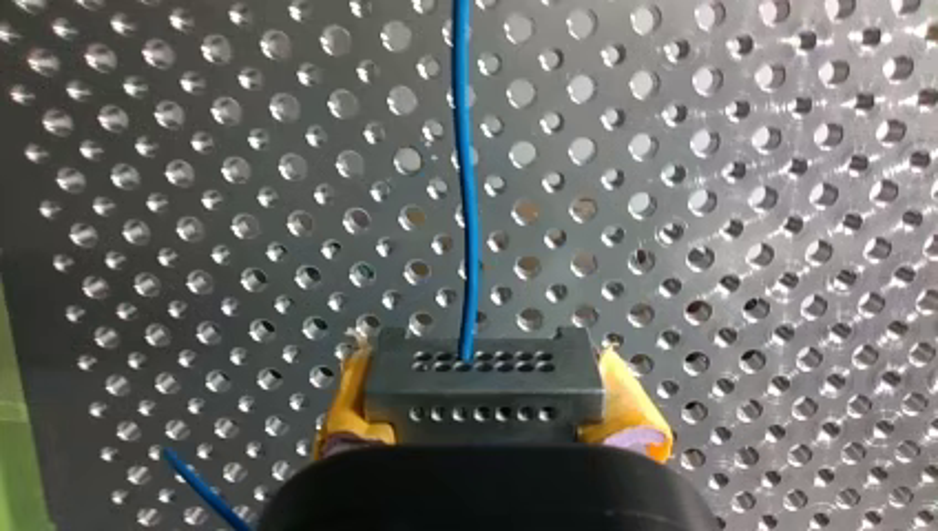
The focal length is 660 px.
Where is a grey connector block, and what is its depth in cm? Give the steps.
Pixel: (516, 397)
Edge pixels: (365, 388), (600, 385)
Apparent span = sqrt((600 - 365)^2 + (388 - 385)^2) = 235 px
Real span ≈ 4.1 cm
Distance = focal length * real span / apparent span = 660 * 4.1 / 235 = 11.5 cm
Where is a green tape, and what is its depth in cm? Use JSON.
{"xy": [25, 470], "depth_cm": 27.2}
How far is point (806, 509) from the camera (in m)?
0.262
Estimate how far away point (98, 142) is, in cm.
23.2
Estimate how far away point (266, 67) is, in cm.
22.2
